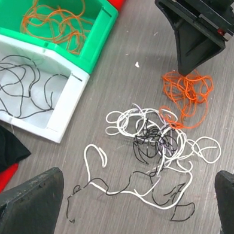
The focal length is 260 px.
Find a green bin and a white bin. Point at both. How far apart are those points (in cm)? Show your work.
Green bin: at (97, 45), depth ~ 41.8 cm
White bin: at (62, 118), depth ~ 39.8 cm
Gap across the image ~ 13.0 cm
Depth gap = 41.8 - 39.8 = 2.0 cm
Straight-line distance = sqrt(gap across the image**2 + depth gap**2) = sqrt(13.0**2 + 2.0**2) = 13.2 cm
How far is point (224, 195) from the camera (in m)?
0.13
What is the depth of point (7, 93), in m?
0.44
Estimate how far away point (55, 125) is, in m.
0.39
